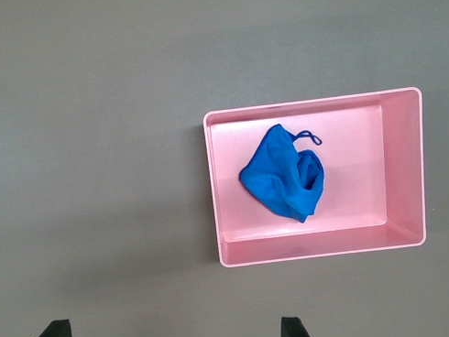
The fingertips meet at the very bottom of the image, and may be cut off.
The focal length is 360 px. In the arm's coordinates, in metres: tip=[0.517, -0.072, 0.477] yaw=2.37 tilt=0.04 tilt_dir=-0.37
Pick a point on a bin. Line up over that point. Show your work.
Bin: pixel (213, 185)
Where the gripper would land: (202, 193)
Gap right in the image ≈ 0.020 m
Gap up in the image ≈ 0.021 m
Image right, in the arm's axes = (cos(yaw), sin(yaw)) = (cos(2.37), sin(2.37)) = (-0.717, 0.697)
Image up, in the arm's axes = (-sin(yaw), cos(yaw)) = (-0.697, -0.717)
Move = gap right × image right + gap up × image up = 0.020 × (-0.717, 0.697) + 0.021 × (-0.697, -0.717) = (-0.029, -0.001) m
Goal = tip + move = (0.517, -0.072) + (-0.029, -0.001) = (0.488, -0.073) m
Length of the move = √((-0.029)² + (-0.001)²) = 0.029 m
Lined up already (within 0.02 m)? 0.029 ≥ 0.02, so no
